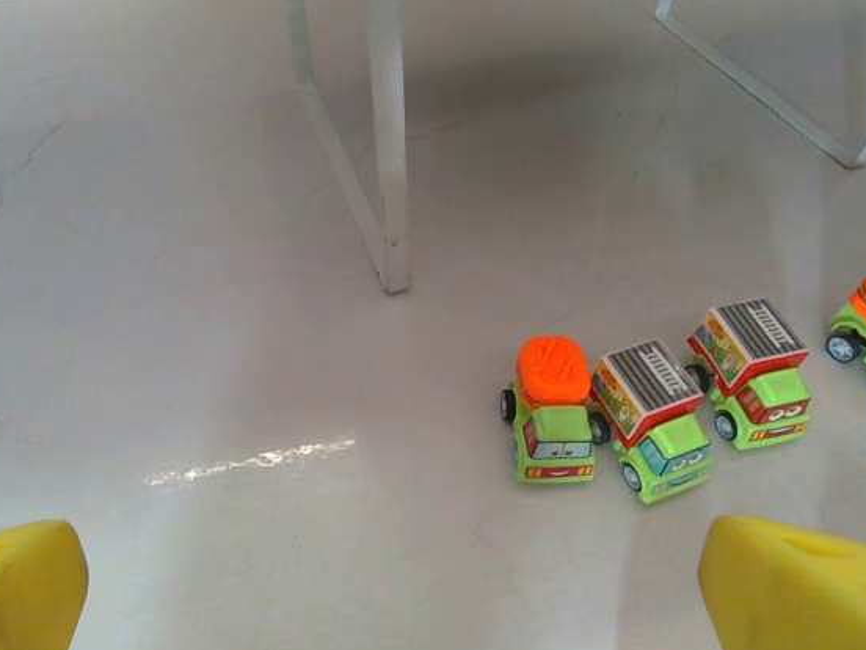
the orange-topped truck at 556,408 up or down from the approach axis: down
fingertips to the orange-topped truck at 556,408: 145mm
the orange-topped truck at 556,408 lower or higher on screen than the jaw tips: higher
